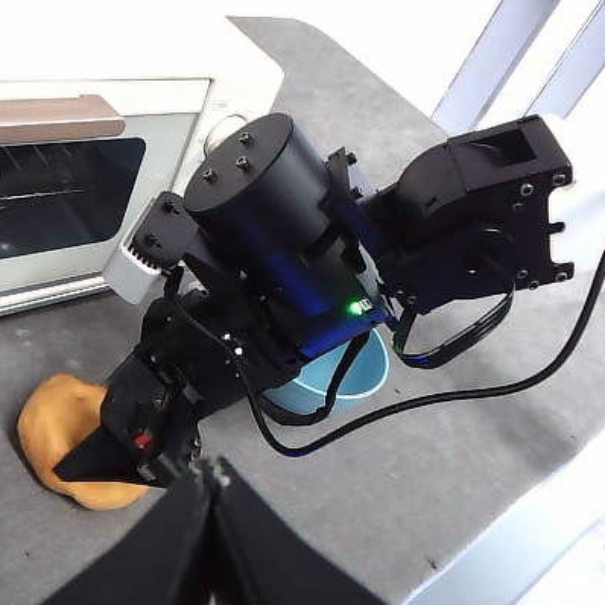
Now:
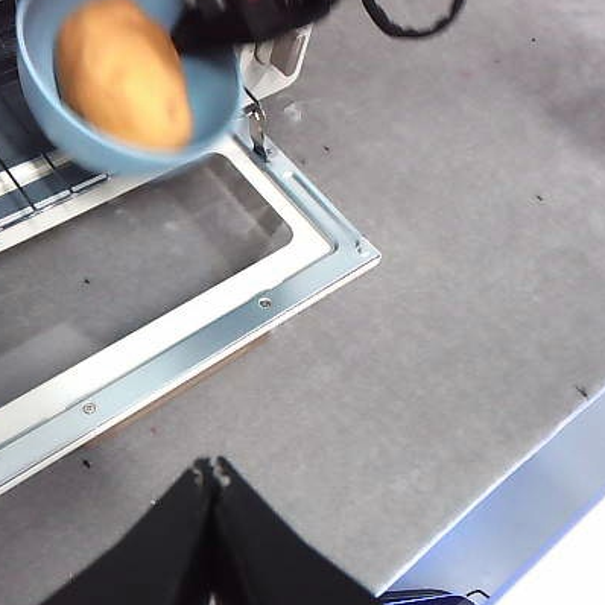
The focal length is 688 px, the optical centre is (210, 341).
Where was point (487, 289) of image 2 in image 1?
[352, 461]
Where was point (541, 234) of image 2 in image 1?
[399, 421]
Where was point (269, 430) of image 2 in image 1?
hidden
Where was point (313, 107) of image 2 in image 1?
hidden
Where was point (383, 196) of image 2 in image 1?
hidden
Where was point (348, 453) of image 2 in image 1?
hidden
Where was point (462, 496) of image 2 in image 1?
out of view
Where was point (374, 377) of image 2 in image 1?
hidden
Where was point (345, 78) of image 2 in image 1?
hidden
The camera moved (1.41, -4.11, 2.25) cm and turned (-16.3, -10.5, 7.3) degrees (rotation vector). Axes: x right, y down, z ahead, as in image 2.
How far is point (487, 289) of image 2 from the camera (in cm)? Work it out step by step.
Match in image 1: (352, 461)
Lens distortion: small
With the camera's turn undone = (352, 461) rotated by (16.3, 10.5, -7.3) degrees = (492, 236)
Shift in y = 236 − 289 = -53 px
Pixels from centre = 236 − 341 = -105 px
Depth = (focal length × move down − pixels from centre × move ahead) ÷ shift = (688 × (-4.11) − (-105) × 2.25) ÷ (-53) = (-2827.68 − (-236.25)) ÷ (-53) = -2591.43 ÷ (-53) = 48.9 cm
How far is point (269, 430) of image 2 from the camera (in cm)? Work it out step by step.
Match in image 1: hidden, so can't triangulate
Depth ≈ 41.5 cm
